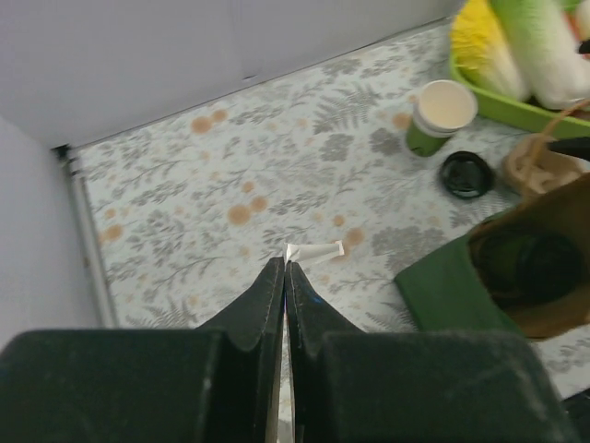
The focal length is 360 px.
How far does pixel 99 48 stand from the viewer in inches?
21.76

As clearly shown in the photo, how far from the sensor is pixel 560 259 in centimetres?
46.7

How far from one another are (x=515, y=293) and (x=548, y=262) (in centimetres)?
6.0

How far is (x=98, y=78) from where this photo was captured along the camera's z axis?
0.601 m

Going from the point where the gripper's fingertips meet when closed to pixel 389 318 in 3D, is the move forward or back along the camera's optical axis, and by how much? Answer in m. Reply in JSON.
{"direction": "forward", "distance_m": 0.428}

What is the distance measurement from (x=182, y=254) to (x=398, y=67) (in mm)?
561

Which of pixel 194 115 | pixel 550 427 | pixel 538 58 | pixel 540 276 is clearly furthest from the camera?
pixel 194 115

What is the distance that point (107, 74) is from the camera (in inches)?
23.57

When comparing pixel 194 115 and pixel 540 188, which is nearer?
pixel 540 188

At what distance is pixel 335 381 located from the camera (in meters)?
0.031

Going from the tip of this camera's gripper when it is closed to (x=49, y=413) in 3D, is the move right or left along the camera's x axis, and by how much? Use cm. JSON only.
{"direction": "left", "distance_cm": 1.8}

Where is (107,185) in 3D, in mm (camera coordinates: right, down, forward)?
(-336, -74, 669)

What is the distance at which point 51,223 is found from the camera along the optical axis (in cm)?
59.6

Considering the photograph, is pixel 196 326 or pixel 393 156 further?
pixel 393 156

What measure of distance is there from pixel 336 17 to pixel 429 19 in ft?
0.781

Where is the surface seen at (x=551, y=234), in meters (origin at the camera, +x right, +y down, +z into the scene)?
(0.351, 0.013, 0.474)

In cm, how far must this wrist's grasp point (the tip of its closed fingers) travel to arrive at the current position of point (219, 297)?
47.2

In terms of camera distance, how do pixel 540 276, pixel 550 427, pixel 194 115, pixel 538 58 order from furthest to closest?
pixel 194 115 > pixel 538 58 > pixel 540 276 > pixel 550 427

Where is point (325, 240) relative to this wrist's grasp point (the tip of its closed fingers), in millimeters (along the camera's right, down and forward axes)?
(67, 9, 472)

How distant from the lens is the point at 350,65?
73.6 centimetres

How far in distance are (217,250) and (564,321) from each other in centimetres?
50.0

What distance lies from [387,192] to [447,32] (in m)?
0.397

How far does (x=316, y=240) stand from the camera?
62.2cm

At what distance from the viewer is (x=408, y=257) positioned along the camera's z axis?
607 millimetres

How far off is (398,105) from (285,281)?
2.208 feet

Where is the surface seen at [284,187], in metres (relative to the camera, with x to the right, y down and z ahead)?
(-0.006, -0.067, 0.655)

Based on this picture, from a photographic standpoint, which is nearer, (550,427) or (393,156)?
(550,427)
